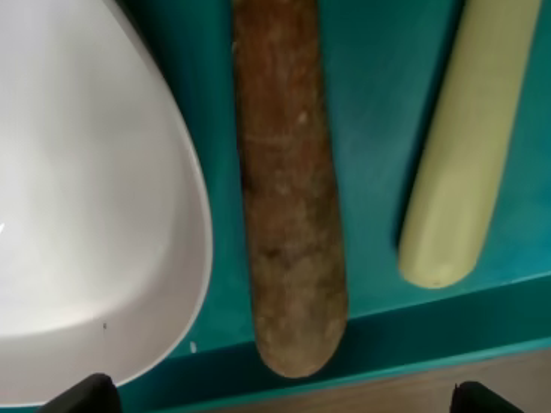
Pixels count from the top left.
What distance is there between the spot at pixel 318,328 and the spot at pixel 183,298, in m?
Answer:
About 0.037 meters, straight-line.
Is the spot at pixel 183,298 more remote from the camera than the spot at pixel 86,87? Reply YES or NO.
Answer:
YES
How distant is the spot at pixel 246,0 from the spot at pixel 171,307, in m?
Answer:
Straight line: 0.086 meters.
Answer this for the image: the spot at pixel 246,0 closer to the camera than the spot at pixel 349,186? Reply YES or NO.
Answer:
YES
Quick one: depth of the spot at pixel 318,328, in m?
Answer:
Around 0.122 meters.
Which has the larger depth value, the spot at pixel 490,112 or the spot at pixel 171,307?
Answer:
I think the spot at pixel 171,307.
